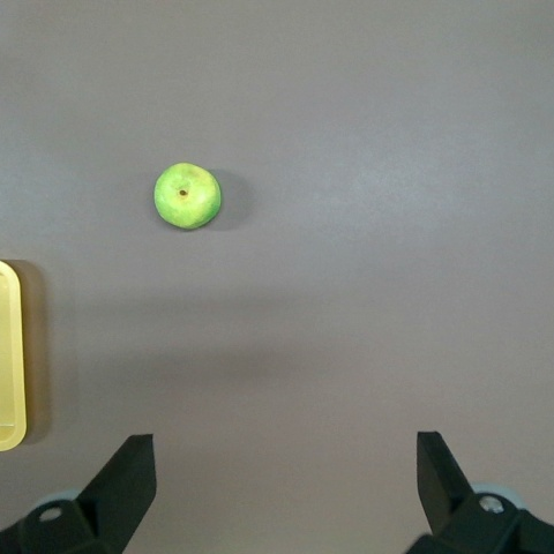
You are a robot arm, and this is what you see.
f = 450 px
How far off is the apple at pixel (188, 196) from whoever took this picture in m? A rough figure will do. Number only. 0.54
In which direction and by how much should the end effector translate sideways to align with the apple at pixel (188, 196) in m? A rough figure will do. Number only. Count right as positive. -0.14
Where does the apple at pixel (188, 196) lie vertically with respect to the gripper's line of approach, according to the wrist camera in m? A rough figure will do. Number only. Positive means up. 0.11
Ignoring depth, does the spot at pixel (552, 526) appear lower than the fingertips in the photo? yes
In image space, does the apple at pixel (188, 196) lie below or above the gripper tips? above
